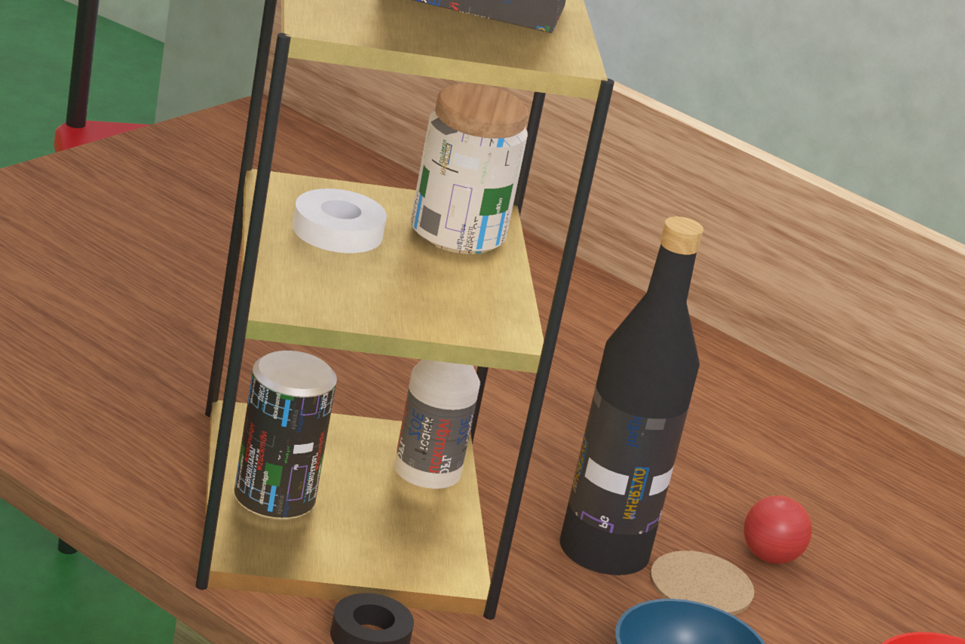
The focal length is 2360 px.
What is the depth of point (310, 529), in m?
1.87
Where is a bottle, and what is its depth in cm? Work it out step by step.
Position in the image: (636, 418)
Opposite edges: (596, 383), (688, 406)
Apparent size = √((688 − 596)² + (406 − 383)²) = 95 px
Actual size ≈ 7.5 cm
Distance from the camera = focal length × actual size ÷ apparent size = 2360 × 7.5 ÷ 95 = 186.3 cm
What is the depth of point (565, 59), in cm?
164.1
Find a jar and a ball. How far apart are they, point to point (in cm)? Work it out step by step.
Jar: pixel (470, 168), depth ≈ 180.4 cm
Ball: pixel (777, 529), depth ≈ 194.0 cm
Offset across the image ≈ 38.3 cm
Depth offset = 194.0 − 180.4 = 13.6 cm
Distance = √(offset across the image² + depth offset²) = √(38.3² + 13.6²) = 40.6 cm
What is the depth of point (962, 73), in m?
3.94
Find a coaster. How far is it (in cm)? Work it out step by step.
Position in the image: (702, 581)
Opposite edges: (651, 567), (753, 592)
Apparent size = √((753 − 651)² + (592 − 567)²) = 105 px
Actual size ≈ 8.5 cm
Distance from the camera = focal length × actual size ÷ apparent size = 2360 × 8.5 ÷ 105 = 191.0 cm
